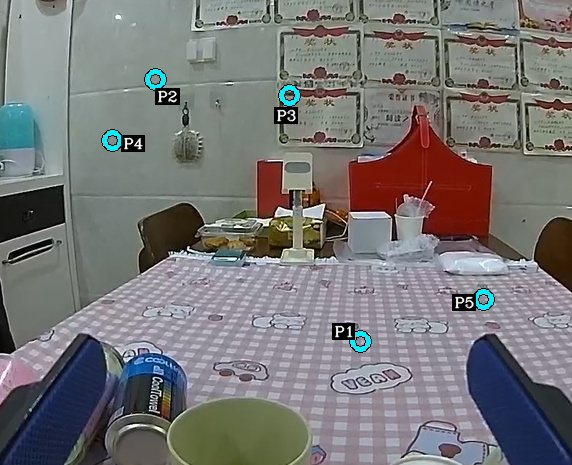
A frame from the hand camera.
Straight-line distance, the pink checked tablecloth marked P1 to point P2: 4.2 feet.
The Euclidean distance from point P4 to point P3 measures 2.2 feet.
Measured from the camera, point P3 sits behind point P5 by 2.4 feet.
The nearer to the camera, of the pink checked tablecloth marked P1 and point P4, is the pink checked tablecloth marked P1.
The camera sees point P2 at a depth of 5.0 feet.
